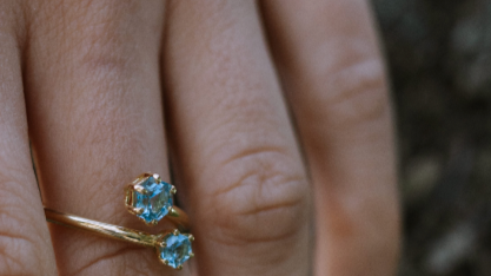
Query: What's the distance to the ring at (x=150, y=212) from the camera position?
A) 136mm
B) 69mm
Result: A) 136mm
